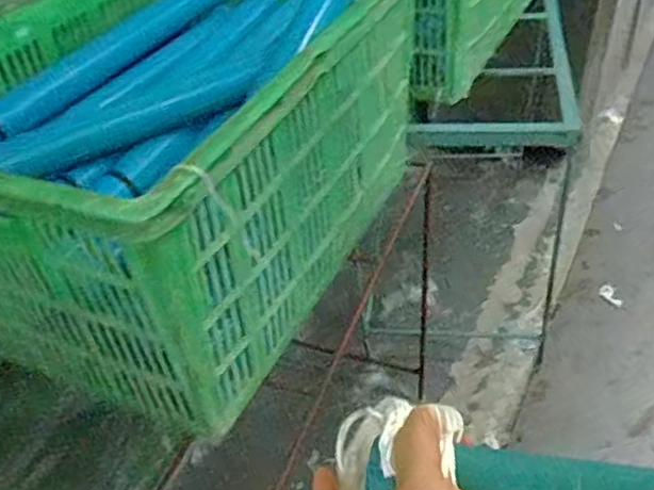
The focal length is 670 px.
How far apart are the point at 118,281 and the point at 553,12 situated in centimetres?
144.6

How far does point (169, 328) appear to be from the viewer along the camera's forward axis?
0.59 meters

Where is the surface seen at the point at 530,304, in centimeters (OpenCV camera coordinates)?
(53.0, 15.6, 173.5)

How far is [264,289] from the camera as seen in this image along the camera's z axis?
71.9cm

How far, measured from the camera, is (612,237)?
6.348ft

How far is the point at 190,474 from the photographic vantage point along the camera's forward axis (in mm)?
1389

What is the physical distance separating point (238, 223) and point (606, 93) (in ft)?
7.42

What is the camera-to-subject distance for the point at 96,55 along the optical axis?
825mm

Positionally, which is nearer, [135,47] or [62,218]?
[62,218]

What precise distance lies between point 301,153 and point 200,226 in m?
0.17

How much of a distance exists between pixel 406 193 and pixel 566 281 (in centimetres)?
84.2

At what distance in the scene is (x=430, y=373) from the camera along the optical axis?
158.1 cm

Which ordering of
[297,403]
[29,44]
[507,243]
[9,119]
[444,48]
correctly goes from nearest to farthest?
[9,119]
[29,44]
[444,48]
[297,403]
[507,243]

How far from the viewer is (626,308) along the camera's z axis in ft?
5.64

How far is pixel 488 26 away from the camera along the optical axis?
126.4 cm

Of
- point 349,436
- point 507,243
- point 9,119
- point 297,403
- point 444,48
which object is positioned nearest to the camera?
point 349,436

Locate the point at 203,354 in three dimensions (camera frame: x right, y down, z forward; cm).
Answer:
(-11.7, 10.5, 63.4)

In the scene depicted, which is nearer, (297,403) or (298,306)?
(298,306)

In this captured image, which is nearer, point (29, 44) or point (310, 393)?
point (29, 44)

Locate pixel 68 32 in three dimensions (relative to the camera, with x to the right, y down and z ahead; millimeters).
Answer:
(-345, -282, 916)

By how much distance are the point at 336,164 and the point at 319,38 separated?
16.4 centimetres

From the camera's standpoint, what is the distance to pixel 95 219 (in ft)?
1.62

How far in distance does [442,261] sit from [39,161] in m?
1.51
